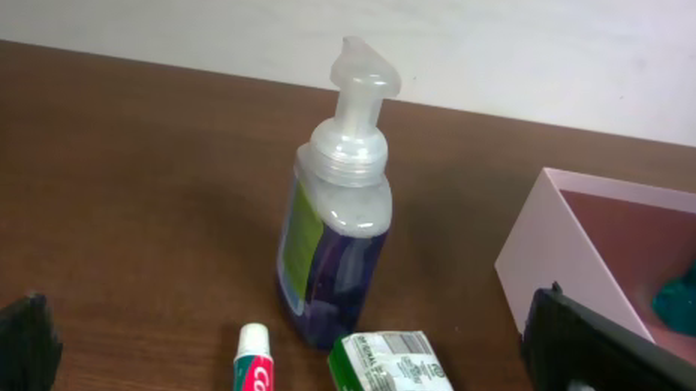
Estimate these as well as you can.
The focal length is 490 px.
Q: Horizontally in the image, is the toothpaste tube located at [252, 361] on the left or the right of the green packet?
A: Left.
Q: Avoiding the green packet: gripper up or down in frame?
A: Up.
